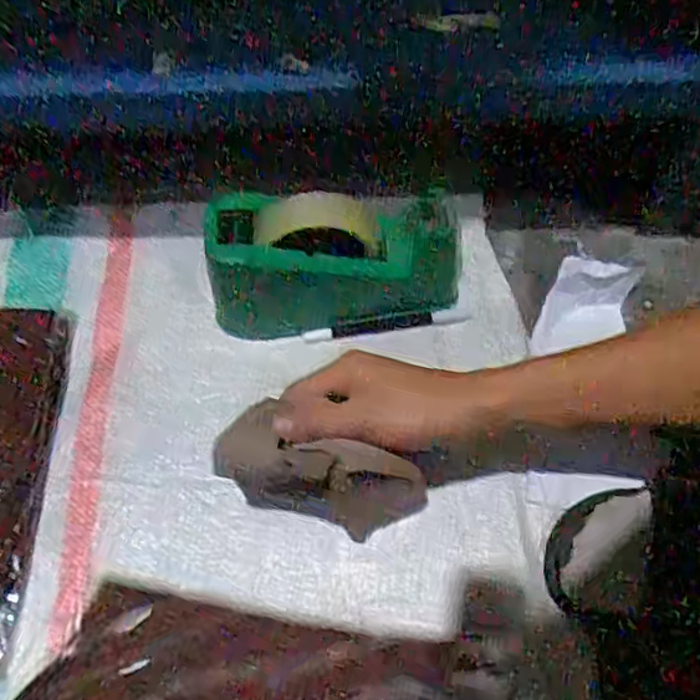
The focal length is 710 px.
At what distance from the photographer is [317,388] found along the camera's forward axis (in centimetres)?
45.0

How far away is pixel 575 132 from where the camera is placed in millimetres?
444

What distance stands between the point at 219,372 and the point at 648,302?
1.165 ft

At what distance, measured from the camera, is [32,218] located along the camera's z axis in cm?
61.2

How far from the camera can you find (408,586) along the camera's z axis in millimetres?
497

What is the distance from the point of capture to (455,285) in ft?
1.843

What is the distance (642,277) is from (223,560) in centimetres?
39.0

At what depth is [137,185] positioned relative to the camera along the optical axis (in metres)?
0.589

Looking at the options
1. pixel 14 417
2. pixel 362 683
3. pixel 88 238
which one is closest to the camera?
pixel 362 683

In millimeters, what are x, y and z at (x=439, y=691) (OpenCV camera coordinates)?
(59, 227, 473)

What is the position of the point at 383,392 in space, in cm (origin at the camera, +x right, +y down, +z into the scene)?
(2.1, 2.7, 45.0)

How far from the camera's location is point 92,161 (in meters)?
0.579

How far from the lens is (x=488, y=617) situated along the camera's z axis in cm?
48.6

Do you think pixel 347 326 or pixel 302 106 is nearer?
pixel 302 106

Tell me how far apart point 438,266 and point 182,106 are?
22.5 centimetres

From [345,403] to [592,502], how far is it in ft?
0.664

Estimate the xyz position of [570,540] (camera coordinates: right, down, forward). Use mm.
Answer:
(154, 133, 498)

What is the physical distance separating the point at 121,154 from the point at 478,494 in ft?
1.263

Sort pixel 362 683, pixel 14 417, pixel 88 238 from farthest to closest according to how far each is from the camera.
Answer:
pixel 88 238, pixel 14 417, pixel 362 683

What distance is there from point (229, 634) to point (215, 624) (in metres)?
0.011

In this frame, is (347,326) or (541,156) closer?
(541,156)

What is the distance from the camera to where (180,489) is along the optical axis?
0.530m

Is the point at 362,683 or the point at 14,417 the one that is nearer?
the point at 362,683
